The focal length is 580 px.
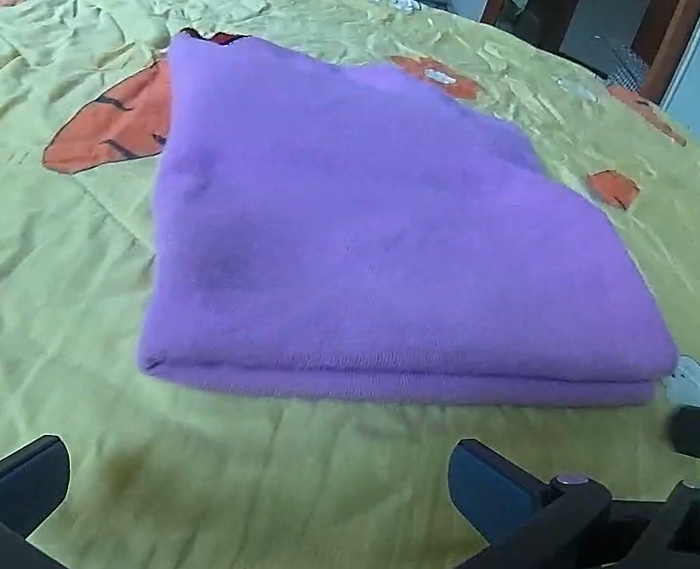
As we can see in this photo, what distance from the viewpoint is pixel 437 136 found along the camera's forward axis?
1.079ft

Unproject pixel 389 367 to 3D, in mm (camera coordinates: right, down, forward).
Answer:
(14, 29, 202)

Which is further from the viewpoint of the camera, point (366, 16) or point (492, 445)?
point (366, 16)

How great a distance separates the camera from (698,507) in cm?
7.8

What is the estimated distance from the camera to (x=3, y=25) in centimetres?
37.7

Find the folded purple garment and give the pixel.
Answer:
[369,243]

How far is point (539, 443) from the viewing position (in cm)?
21.9

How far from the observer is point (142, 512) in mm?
151

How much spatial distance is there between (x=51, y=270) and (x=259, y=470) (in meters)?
0.117

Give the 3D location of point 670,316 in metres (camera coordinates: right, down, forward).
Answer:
(0.208, 0.018, 0.332)

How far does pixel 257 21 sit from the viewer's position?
1.728 ft

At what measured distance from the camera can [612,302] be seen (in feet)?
0.872

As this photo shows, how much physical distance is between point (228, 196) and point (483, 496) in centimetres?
16.7

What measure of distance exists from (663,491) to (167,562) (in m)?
0.208

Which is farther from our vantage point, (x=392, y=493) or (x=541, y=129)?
(x=541, y=129)

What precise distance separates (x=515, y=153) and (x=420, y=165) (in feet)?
0.288

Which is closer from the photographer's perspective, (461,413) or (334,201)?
(461,413)

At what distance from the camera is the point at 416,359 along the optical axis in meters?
0.205
